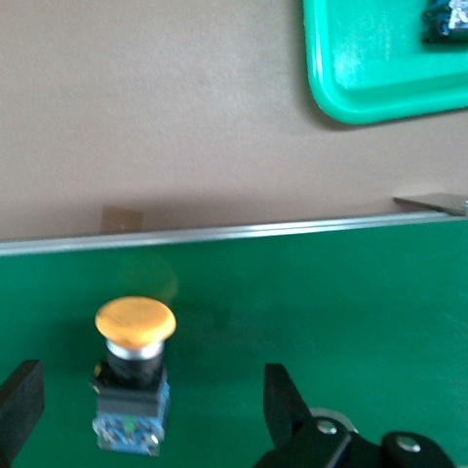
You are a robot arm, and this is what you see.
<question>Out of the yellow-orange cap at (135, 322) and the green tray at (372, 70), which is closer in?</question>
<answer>The yellow-orange cap.</answer>
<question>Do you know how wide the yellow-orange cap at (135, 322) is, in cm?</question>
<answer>3.8 cm.</answer>
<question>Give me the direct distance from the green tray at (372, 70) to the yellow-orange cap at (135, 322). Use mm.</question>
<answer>212 mm.</answer>
